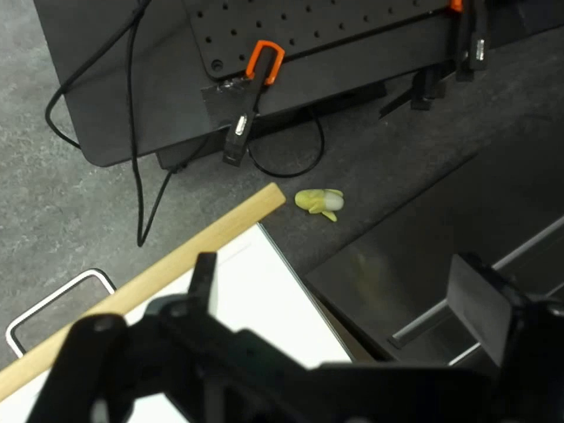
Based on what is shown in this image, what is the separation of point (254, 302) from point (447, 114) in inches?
39.60

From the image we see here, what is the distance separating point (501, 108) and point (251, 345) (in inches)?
50.99

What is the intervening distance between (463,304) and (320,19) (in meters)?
0.34

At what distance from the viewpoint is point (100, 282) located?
1.257 feet

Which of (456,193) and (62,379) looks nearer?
(62,379)

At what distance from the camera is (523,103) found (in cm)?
121.4

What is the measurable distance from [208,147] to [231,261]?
0.78m

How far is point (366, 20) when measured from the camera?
16.79 inches

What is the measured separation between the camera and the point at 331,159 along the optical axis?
1.15m

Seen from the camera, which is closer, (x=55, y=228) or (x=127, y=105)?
(x=127, y=105)

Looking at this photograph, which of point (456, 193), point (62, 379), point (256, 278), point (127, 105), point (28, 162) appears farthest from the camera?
point (28, 162)

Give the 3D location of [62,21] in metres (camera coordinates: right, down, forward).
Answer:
(-0.214, -0.186, 0.406)

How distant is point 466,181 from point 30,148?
105.8 cm

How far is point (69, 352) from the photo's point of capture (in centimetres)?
9.4

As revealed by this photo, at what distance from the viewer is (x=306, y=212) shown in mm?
1147

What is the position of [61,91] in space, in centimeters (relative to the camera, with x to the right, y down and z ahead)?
(-21.2, -11.6, 40.1)

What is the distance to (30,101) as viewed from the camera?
1082mm

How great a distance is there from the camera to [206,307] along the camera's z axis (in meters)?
0.12

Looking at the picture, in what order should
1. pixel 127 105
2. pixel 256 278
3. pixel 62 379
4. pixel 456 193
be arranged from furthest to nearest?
pixel 456 193 > pixel 127 105 > pixel 256 278 > pixel 62 379

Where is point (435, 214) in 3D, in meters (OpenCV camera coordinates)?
(0.291, 0.005, 0.852)

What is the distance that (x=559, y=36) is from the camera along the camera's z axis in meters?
1.22

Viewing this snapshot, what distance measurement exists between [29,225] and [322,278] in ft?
2.54

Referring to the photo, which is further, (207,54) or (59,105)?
(59,105)
